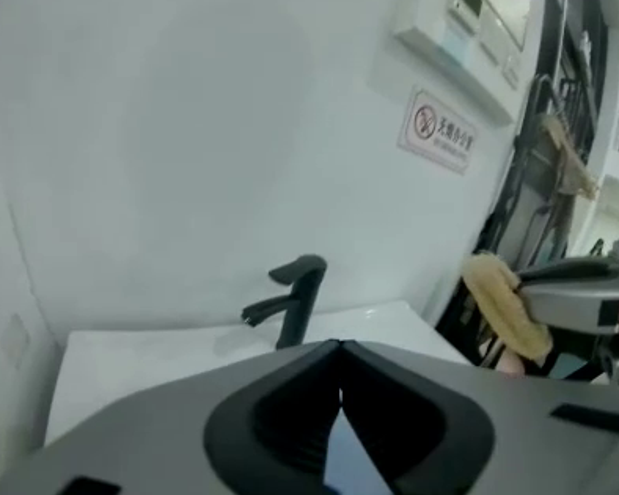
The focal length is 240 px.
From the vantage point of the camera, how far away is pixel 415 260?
555 mm

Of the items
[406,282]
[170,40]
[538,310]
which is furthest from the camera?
[406,282]

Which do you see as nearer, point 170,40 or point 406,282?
point 170,40

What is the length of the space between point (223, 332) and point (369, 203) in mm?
347

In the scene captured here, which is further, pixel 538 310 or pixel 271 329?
pixel 271 329

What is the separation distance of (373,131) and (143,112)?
0.335 m

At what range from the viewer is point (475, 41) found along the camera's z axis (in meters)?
0.287

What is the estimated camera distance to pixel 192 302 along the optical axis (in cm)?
36.7

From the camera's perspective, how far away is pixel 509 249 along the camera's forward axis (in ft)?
2.304

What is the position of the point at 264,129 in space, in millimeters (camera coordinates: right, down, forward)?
(-63, -158, 296)

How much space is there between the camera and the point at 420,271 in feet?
1.919

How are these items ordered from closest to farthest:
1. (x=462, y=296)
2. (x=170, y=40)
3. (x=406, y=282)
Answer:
(x=170, y=40) → (x=406, y=282) → (x=462, y=296)

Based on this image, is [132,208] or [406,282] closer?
[132,208]

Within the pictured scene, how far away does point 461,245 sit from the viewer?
0.618 meters

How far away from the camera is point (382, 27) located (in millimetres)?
272

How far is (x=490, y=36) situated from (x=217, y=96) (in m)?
0.535

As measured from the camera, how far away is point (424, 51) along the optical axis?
0.303 m

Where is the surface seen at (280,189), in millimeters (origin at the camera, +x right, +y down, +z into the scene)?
(-44, -87, 347)

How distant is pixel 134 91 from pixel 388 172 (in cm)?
40.9

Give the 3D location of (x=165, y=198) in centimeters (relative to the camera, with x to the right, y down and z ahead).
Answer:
(-19.0, -6.1, 28.6)

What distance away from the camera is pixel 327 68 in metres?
0.282

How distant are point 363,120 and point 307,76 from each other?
4.59 inches

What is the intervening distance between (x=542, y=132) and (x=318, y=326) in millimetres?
968
